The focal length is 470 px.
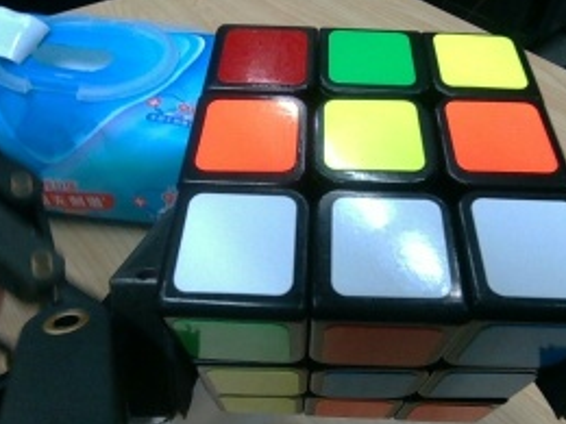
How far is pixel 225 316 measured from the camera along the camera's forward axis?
0.063 metres

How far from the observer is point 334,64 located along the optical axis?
0.088m

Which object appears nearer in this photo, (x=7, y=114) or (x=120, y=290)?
(x=120, y=290)

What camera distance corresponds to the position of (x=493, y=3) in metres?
1.354

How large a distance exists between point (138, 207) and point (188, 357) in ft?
0.638

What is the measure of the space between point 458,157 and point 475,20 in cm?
155.1

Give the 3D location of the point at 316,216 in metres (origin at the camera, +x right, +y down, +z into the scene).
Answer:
(0.005, 0.001, 0.069)

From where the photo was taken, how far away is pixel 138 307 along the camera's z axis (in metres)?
0.071

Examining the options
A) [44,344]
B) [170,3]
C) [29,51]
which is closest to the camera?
[44,344]

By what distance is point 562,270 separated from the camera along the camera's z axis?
63mm

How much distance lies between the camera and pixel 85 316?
0.068 metres

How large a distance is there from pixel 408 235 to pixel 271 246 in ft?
0.064

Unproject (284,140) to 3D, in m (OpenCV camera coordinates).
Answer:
(0.000, -0.012, 0.077)

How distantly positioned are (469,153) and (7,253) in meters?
0.101

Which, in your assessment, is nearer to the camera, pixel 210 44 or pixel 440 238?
pixel 440 238

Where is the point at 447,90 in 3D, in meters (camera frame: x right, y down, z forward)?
(0.029, -0.022, 0.083)

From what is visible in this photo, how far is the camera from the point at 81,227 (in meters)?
0.281

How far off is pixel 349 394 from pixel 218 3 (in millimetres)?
468

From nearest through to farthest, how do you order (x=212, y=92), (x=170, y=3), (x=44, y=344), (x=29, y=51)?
(x=44, y=344)
(x=212, y=92)
(x=29, y=51)
(x=170, y=3)

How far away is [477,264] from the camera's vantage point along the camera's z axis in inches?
2.52

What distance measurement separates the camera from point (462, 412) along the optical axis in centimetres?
9.6

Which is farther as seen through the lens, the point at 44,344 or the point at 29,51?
the point at 29,51

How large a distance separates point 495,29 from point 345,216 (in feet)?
5.210
